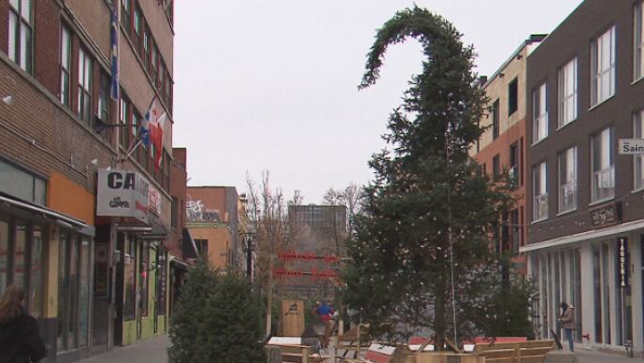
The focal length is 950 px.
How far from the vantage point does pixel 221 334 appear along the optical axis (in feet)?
33.2

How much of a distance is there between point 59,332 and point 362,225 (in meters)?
10.7

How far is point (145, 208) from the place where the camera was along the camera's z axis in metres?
25.5

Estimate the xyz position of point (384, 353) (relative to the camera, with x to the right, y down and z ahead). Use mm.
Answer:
(1046, 2865, 15881)

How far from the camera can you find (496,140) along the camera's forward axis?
47.9 metres

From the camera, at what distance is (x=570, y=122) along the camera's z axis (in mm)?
33775

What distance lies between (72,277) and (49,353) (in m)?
3.42

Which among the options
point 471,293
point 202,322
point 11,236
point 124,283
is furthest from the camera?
point 124,283

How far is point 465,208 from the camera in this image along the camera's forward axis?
42.8 ft

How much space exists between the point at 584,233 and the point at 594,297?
214 cm

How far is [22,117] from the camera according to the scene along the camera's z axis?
56.0ft

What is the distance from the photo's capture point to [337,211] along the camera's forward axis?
66421 mm

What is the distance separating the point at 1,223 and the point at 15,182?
76 cm

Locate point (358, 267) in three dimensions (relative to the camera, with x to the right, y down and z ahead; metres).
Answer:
(0.51, 1.19, 13.19)

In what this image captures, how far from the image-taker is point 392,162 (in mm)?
13465

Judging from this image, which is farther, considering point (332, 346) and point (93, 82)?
point (332, 346)

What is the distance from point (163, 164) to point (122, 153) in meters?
10.2

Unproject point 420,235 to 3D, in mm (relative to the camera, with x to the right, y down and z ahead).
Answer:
(1344, 736, 13041)

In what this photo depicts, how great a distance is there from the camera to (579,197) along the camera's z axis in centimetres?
3281

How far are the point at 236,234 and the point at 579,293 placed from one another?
46.1m

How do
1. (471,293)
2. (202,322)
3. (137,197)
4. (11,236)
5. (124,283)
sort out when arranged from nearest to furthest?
(202,322), (471,293), (11,236), (137,197), (124,283)

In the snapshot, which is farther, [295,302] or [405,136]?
[295,302]

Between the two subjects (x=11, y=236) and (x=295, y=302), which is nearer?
(x=11, y=236)
